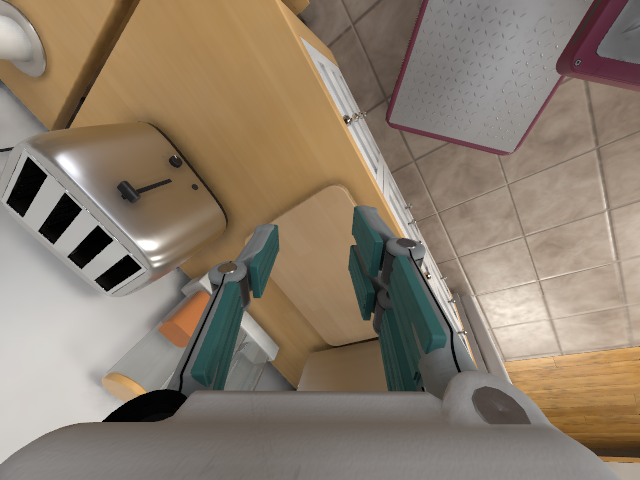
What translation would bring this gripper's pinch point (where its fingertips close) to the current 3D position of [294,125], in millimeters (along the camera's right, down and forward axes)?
(-45, -222, 303)

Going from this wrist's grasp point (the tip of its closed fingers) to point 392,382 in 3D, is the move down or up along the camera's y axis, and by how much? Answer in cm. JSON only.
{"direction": "down", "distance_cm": 4.1}

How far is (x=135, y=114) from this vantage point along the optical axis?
500mm

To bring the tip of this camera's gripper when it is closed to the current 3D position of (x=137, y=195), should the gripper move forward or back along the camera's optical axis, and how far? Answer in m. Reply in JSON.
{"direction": "forward", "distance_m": 0.244}

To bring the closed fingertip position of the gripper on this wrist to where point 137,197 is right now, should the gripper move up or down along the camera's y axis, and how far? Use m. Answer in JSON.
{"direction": "up", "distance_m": 0.076}

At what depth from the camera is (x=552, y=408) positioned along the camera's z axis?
187.7 centimetres

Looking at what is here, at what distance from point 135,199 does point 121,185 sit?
0.089 feet

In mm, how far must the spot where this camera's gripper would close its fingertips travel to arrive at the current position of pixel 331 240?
385

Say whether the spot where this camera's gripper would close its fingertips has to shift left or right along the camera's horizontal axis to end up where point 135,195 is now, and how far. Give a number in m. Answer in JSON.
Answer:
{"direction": "left", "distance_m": 0.295}

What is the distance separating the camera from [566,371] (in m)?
1.664

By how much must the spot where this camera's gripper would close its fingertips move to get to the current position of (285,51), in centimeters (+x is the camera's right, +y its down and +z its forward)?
(-5.4, -31.7, 25.0)

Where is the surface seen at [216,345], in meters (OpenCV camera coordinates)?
(-0.029, 0.030, 0.065)

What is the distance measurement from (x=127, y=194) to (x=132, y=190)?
1.1 centimetres

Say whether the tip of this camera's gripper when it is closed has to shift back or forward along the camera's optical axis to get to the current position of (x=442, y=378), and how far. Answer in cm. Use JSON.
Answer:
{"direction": "back", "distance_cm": 8.2}

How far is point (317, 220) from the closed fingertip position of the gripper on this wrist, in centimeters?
37.1

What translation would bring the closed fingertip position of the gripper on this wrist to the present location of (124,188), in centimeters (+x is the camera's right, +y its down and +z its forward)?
(-30.8, -8.9, 23.7)

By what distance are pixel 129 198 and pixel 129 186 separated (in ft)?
0.064

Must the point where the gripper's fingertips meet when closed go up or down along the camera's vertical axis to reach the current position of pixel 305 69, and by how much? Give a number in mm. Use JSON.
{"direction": "up", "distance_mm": 292}

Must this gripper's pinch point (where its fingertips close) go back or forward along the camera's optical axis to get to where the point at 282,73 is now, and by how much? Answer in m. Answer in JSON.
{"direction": "forward", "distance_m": 0.266}

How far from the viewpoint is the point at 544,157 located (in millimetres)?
1090
